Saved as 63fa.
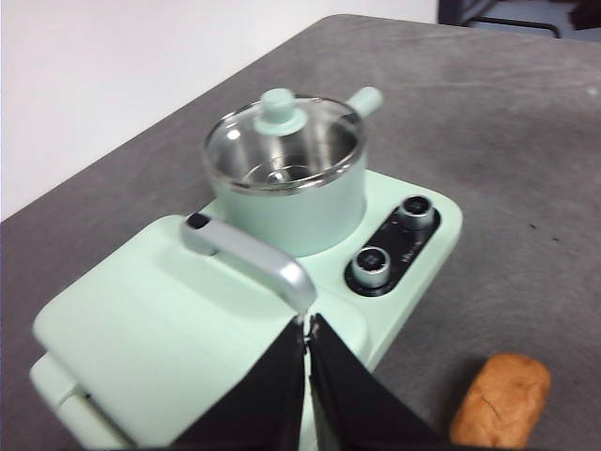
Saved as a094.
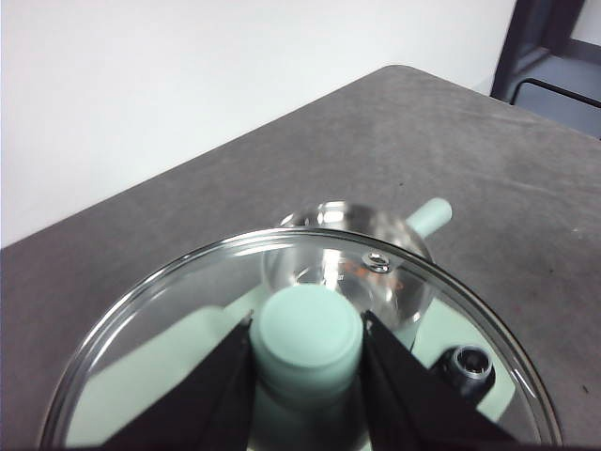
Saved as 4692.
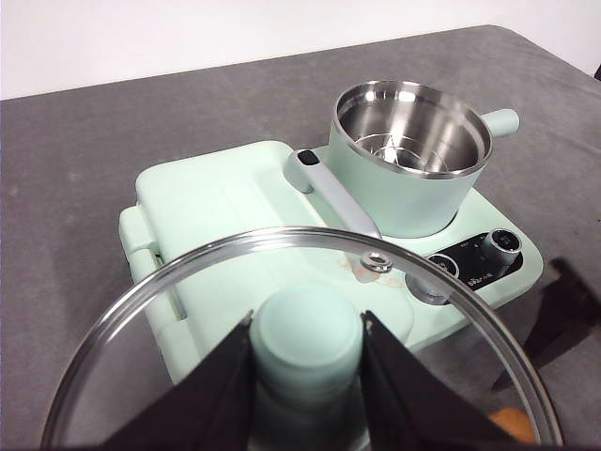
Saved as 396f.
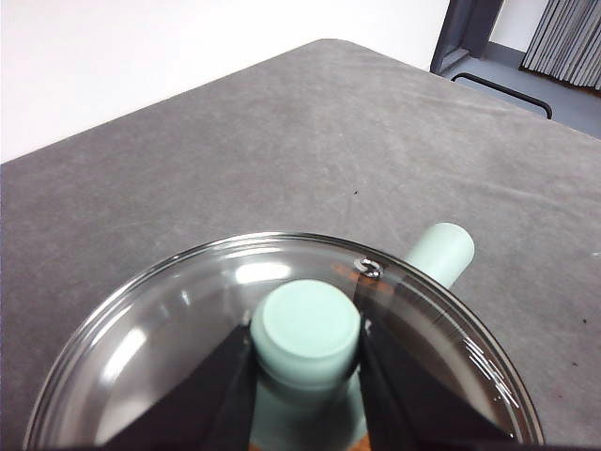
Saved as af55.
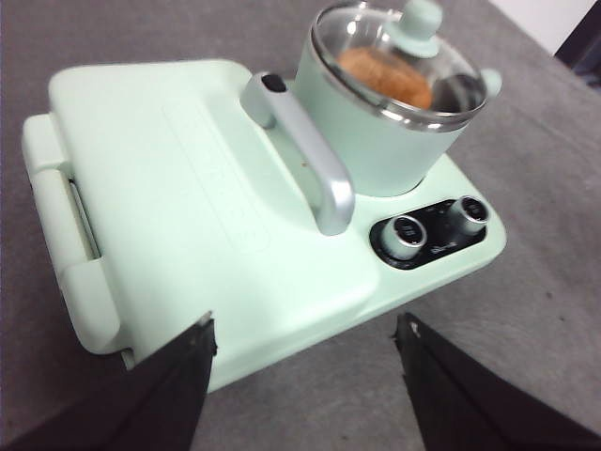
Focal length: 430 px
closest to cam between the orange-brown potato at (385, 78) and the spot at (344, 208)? The spot at (344, 208)
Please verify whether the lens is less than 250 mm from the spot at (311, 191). No
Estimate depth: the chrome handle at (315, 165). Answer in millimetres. 291 mm
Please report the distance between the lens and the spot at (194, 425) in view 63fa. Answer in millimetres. 72 mm
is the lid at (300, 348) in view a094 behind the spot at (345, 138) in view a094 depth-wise No
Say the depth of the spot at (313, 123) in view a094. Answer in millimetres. 809 mm
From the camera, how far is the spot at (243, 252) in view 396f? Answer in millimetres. 194 mm
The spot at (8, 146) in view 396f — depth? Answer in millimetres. 430 mm
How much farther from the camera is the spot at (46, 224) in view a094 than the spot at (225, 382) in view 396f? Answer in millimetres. 515 mm
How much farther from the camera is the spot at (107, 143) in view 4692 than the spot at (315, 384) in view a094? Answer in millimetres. 457 mm
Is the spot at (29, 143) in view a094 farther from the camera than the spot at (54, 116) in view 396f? Yes
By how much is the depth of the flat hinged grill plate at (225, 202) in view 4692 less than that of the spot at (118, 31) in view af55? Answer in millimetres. 115 mm
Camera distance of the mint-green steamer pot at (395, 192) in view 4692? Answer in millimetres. 386 mm
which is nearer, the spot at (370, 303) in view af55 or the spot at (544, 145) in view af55 The spot at (370, 303) in view af55
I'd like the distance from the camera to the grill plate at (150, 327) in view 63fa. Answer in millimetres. 341 mm
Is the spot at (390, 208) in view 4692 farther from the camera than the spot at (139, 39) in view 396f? No
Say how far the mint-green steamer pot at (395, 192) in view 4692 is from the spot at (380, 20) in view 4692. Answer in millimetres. 585 mm
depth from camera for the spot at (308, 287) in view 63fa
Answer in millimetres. 327 mm
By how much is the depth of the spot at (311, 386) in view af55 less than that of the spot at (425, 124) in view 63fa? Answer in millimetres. 327 mm
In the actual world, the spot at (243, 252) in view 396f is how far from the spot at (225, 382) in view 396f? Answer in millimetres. 112 mm
